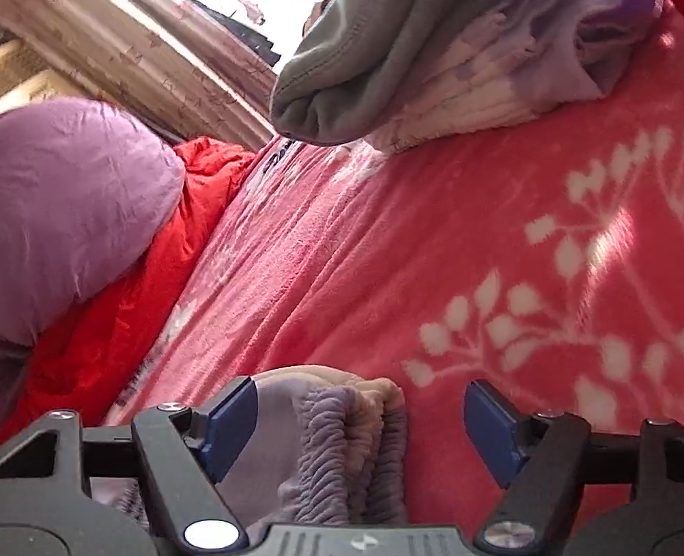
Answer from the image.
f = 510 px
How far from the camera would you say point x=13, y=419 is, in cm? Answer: Approx. 70.9 centimeters
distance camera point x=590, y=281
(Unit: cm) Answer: Approx. 15.9 centimeters
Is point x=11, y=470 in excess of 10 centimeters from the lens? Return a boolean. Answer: False
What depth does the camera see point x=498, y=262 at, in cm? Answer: Approx. 20.3 centimeters
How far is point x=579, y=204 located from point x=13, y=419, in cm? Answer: Approx. 88.0 centimeters
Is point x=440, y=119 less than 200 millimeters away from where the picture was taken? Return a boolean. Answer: False
